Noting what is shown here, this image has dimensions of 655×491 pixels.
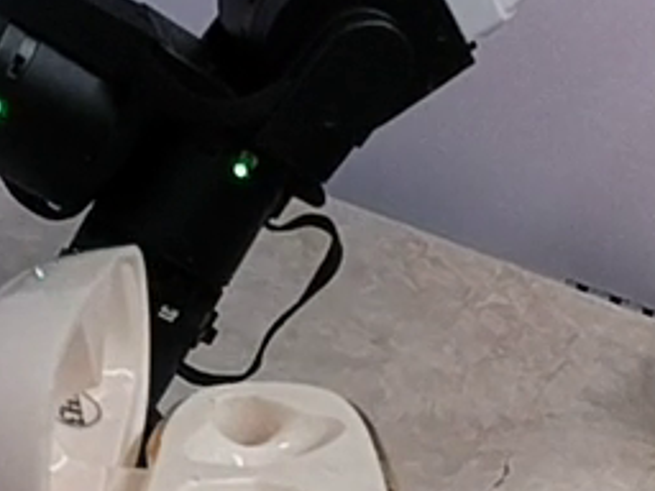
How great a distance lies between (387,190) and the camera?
805mm

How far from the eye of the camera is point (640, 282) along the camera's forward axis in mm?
751

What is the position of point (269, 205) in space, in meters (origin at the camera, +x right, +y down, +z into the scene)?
(-0.020, -0.014, 0.309)

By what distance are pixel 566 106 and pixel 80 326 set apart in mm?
677

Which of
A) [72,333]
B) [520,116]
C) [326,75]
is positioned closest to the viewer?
[72,333]

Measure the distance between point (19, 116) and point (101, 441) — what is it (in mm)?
192

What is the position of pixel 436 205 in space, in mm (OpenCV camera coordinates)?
(96, -34, 794)

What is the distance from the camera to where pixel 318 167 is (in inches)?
11.84

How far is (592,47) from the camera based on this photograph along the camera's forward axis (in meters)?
0.69

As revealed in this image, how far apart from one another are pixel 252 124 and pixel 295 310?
29.0 centimetres

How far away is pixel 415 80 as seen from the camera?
0.29 m

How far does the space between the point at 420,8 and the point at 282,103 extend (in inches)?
2.10

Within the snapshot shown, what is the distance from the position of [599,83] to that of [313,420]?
0.67 metres

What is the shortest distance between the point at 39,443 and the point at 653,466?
19.66 inches

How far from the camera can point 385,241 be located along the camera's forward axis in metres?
0.69

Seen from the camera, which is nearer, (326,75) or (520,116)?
(326,75)

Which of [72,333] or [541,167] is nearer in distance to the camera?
[72,333]

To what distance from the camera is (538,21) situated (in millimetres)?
701

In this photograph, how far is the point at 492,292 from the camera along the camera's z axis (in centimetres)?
65.9

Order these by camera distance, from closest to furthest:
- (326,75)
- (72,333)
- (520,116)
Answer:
(72,333), (326,75), (520,116)

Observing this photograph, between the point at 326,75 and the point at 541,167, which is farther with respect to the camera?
the point at 541,167

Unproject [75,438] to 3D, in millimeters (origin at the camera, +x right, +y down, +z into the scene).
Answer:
(-25, 20, 89)

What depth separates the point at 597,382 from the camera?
58.1 centimetres
